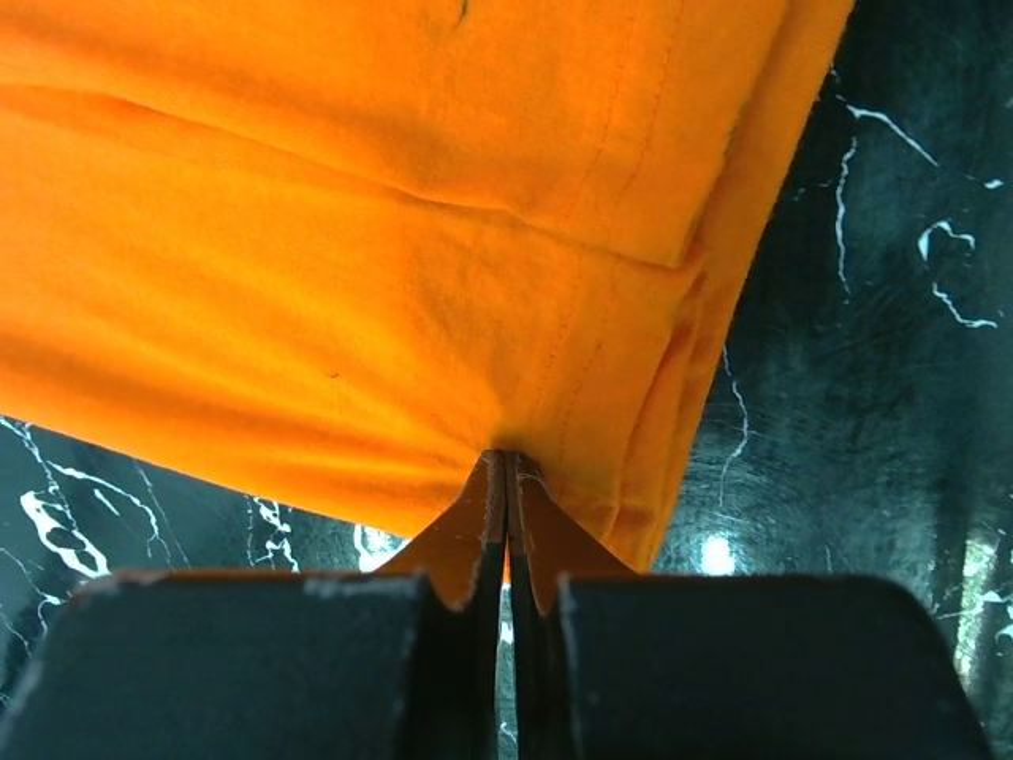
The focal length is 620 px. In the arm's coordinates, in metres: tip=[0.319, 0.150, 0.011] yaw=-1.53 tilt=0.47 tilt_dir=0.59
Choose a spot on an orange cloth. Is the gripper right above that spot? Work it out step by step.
Orange cloth: pixel (336, 249)
Where the gripper would land: (509, 459)
Error right in the picture ~ -0.037 m
Error up in the picture ~ 0.051 m
Picture right, in the arm's axes = (cos(yaw), sin(yaw)) = (cos(-1.53), sin(-1.53)) = (0.041, -0.999)
Picture up, in the arm's axes = (-sin(yaw), cos(yaw)) = (0.999, 0.041)
Move = error right * picture right + error up * picture up = -0.037 * (0.041, -0.999) + 0.051 * (0.999, 0.041) = (0.049, 0.039) m
Target = tip + move = (0.319, 0.150) + (0.049, 0.039) = (0.368, 0.189) m
Length of the move = sqrt(0.049**2 + 0.039**2) = 0.063 m
Lined up (within 0.02 m)? 0.063 >= 0.02, so no
